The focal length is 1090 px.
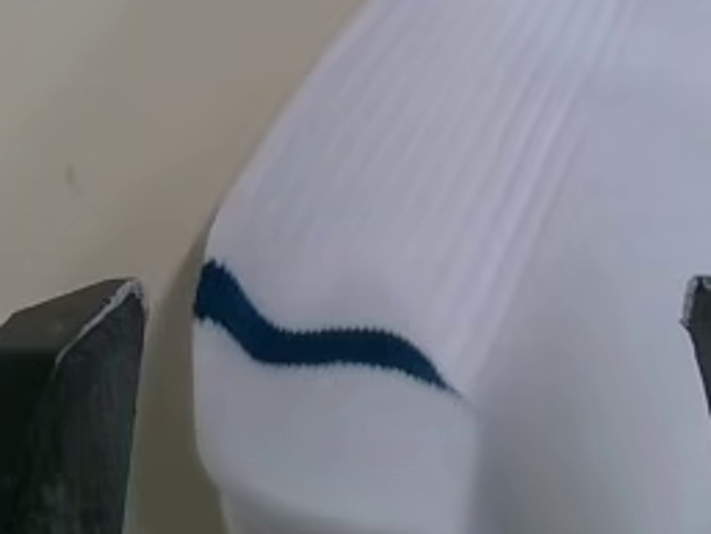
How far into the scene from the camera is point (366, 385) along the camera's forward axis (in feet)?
0.404

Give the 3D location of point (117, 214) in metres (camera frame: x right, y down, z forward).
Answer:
(-0.034, -0.008, 0.156)

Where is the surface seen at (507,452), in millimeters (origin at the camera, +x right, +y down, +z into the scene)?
(17, 20, 123)

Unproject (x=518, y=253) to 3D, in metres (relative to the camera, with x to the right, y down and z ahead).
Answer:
(0.020, -0.002, 0.139)

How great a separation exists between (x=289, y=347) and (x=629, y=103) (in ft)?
0.203

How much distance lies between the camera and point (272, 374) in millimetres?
125

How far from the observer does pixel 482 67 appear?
0.157 m

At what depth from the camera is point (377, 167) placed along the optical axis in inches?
5.75

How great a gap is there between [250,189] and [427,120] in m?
0.026

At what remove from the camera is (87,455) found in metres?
0.079

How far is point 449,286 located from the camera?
13.4 cm

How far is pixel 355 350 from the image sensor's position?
0.415ft

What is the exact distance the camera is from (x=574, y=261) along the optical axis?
5.47 inches

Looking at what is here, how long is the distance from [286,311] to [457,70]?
0.158ft

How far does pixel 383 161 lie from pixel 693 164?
0.138 feet

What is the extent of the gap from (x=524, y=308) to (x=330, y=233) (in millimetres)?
26

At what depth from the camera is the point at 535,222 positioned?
5.58 inches
